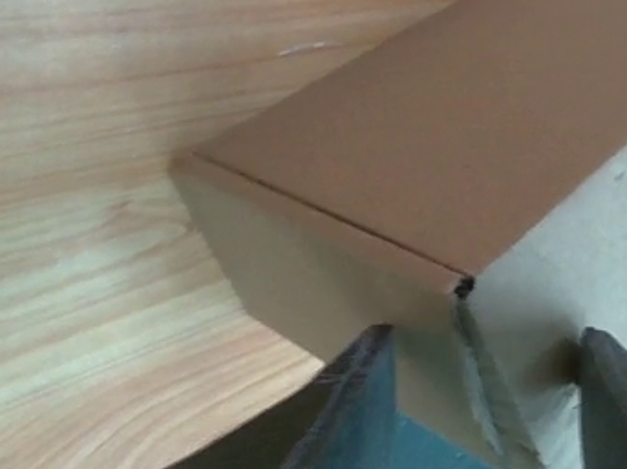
Taking depth into account, what's the distance between pixel (61,52) and pixel (478,448)?
a) 6.2 centimeters
b) 11.4 centimeters
c) 21.0 centimeters
Answer: b
Guess how far pixel (490,166) is from the lens.
a) 39.5 centimeters
b) 15.0 centimeters
c) 64.3 centimeters
d) 24.3 centimeters
Answer: b
In this picture, how far from the camera is pixel (61,52)?
a) 17.3 centimeters
b) 26.4 centimeters
Answer: a
farther from camera: pixel (529,86) than pixel (478,448)?
a) No
b) Yes
Answer: b
What's the distance between pixel (523,455) and pixel (529,86)?
a) 24.2 centimeters
b) 14.0 centimeters
c) 8.1 centimeters
d) 4.7 centimeters
Answer: c
Find the depth of pixel (501,168).
a) 1.8 centimeters
b) 3.7 centimeters
c) 7.4 centimeters
d) 14.8 centimeters
Answer: d
